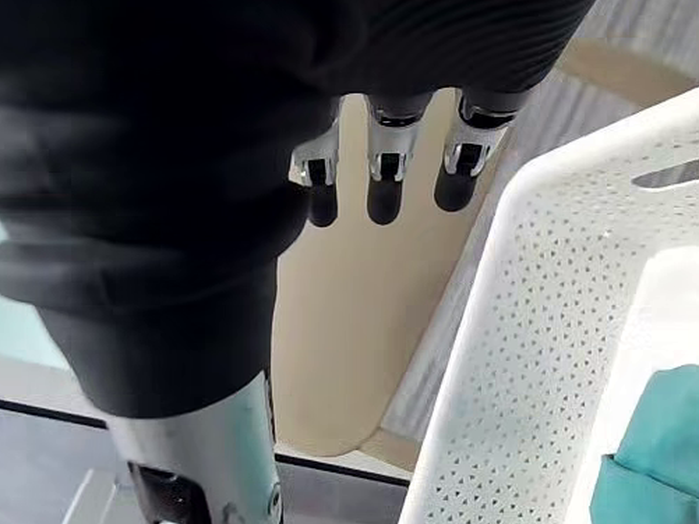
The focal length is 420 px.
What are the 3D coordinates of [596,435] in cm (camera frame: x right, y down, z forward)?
(18.9, 13.4, 32.4)

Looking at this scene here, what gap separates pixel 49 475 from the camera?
1.455ft

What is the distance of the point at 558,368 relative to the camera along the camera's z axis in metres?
0.328

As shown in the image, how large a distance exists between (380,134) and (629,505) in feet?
0.866

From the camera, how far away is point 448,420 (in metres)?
0.311

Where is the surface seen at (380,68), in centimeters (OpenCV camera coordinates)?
(0.5, -3.2, 7.3)

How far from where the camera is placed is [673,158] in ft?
0.722

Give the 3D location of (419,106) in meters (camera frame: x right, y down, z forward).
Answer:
(0.019, -0.043, 0.124)

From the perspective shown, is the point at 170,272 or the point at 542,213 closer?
the point at 170,272

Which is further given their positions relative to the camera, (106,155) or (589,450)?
(589,450)

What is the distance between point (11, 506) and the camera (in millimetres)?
441

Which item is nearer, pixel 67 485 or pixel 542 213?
pixel 542 213

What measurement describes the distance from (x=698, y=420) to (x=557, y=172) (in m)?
0.164

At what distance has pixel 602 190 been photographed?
0.900 ft

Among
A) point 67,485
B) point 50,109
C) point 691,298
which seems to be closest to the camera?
point 50,109

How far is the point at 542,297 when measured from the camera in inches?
13.09

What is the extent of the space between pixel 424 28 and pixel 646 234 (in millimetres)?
320

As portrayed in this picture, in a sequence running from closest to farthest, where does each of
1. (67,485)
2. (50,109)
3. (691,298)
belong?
(50,109)
(691,298)
(67,485)

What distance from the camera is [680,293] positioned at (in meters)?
0.305

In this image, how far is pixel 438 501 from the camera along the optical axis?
30.3cm

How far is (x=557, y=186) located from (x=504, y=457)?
198mm

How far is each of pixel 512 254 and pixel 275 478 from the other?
29.8cm

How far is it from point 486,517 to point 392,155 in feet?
0.942
